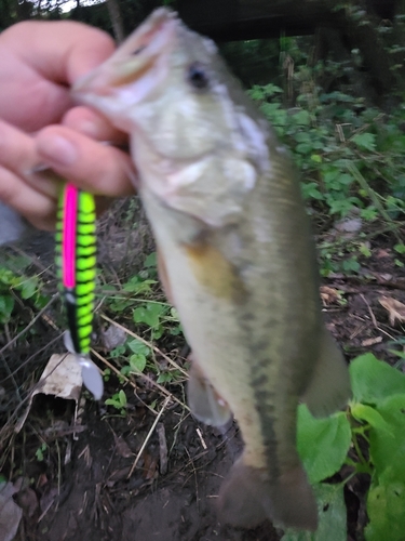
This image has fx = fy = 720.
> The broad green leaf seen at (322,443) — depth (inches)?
23.5 in
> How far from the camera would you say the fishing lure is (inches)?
15.5 in
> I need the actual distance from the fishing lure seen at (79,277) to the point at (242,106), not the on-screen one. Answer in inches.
5.7 in
